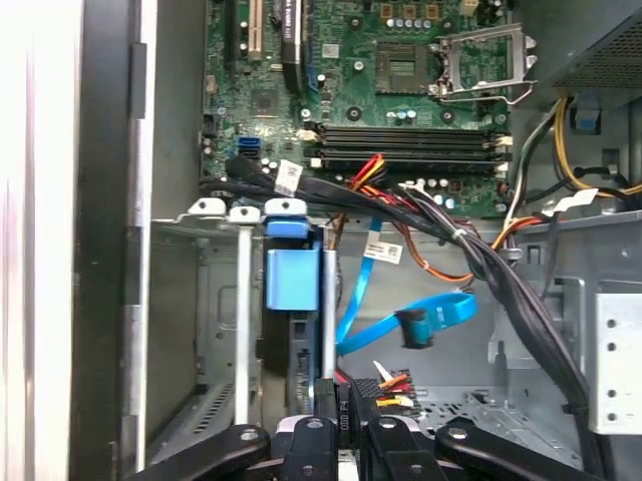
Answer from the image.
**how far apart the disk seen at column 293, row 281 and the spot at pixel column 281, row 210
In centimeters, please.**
3.1 cm or so.

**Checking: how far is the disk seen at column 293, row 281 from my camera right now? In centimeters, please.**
Estimated at 17.4 cm.

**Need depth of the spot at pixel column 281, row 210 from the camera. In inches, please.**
I'd say 6.8 in.

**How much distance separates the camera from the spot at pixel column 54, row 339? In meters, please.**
About 0.330 m from the camera.

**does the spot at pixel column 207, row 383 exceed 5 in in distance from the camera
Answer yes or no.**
yes

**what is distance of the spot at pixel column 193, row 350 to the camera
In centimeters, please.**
The spot at pixel column 193, row 350 sits about 30.5 cm away.

